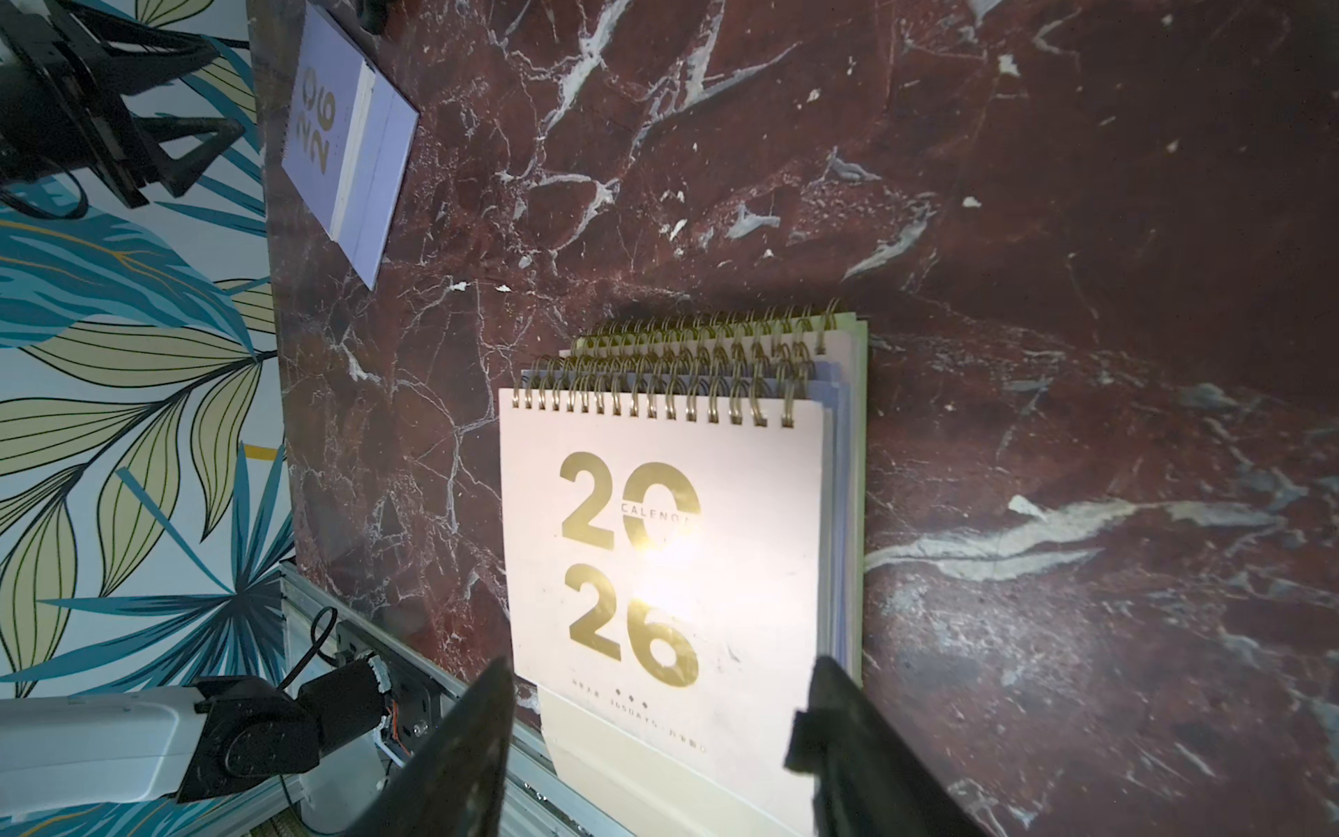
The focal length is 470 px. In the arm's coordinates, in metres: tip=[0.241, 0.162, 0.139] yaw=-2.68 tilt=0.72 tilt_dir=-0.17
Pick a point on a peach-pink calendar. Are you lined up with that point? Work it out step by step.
Peach-pink calendar: pixel (667, 552)
Spot straight below the gripper: (781, 574)
Error right in the image: about -0.043 m
Error up in the image: about -0.002 m
Image right, in the arm's axes = (cos(yaw), sin(yaw)) = (cos(-2.68), sin(-2.68)) = (-0.895, -0.445)
Image up, in the arm's axes = (-sin(yaw), cos(yaw)) = (0.445, -0.895)
Move = error right * image right + error up * image up = -0.043 * (-0.895, -0.445) + (-0.002) * (0.445, -0.895) = (0.038, 0.021) m
New position = tip + move = (0.241, 0.162) + (0.038, 0.021) = (0.279, 0.183) m
Distance to move = sqrt(0.038^2 + 0.021^2) = 0.043 m
Lined up (within 0.02 m)? 0.043 >= 0.02, so no
